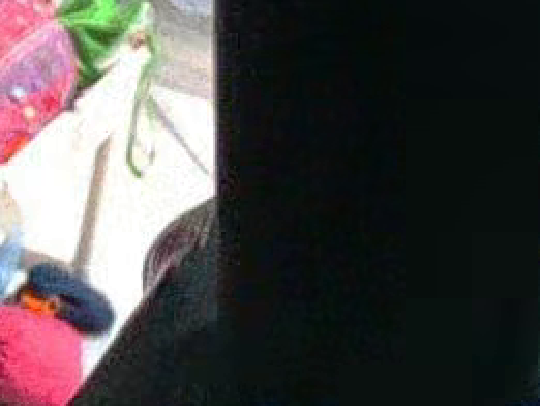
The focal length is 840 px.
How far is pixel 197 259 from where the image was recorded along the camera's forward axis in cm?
7.3

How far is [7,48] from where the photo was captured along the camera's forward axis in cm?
82.2

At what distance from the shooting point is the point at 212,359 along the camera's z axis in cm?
6.4

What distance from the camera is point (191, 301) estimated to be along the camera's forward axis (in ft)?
0.23

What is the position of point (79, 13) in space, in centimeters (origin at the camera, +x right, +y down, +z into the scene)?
(-24.8, -24.8, 109.4)

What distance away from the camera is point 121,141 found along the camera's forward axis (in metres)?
1.15

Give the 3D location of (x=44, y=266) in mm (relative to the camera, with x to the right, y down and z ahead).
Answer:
(-323, 90, 1208)

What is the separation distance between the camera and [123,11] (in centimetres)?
100.4

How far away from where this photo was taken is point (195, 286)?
0.230 ft

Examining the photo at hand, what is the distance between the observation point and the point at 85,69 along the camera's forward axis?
1004 millimetres

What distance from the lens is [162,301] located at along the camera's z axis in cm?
7.0

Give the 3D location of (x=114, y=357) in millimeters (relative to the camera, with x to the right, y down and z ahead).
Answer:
(-12, 12, 67)
